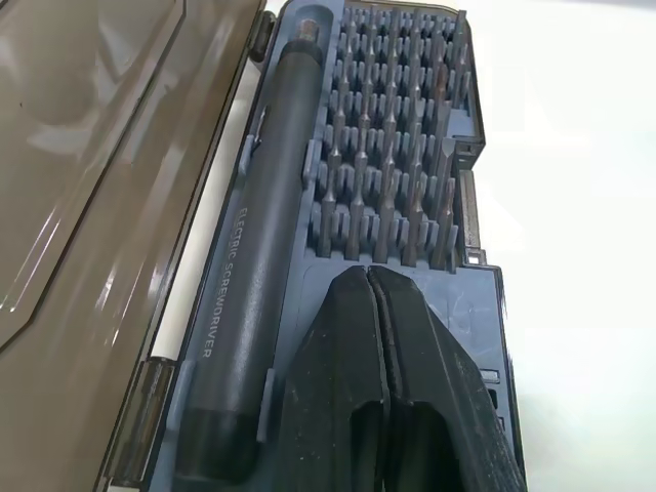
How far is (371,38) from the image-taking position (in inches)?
5.74

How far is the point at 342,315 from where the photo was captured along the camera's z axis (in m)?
0.073

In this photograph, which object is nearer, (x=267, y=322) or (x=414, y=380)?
(x=414, y=380)

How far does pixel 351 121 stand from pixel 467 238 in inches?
2.14

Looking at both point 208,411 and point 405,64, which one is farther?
point 405,64

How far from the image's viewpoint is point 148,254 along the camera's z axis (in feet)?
0.379

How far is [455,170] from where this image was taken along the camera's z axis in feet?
0.398

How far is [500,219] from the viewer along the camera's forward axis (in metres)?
0.133

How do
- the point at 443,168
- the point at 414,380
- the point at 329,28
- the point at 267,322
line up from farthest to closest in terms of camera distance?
the point at 329,28, the point at 443,168, the point at 267,322, the point at 414,380

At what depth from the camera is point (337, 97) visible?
13.3 centimetres

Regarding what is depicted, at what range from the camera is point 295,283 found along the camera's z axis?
101mm

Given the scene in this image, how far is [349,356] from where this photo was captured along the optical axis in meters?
0.063

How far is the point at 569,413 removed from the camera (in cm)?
10.4

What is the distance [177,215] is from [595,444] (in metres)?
0.132

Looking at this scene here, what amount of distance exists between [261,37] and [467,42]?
0.079 meters

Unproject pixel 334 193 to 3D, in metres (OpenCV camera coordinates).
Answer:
(0.002, -0.015, 0.112)

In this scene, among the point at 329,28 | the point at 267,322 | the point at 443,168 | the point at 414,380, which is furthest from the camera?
the point at 329,28

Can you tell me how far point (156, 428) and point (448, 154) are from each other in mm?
104

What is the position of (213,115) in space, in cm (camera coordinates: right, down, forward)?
(-4.3, -5.0, 15.1)

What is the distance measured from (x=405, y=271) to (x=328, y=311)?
0.106ft

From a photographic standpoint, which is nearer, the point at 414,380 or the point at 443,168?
the point at 414,380

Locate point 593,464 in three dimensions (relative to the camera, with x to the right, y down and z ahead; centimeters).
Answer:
(6.6, 5.4, 9.9)

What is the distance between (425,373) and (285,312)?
0.044 meters
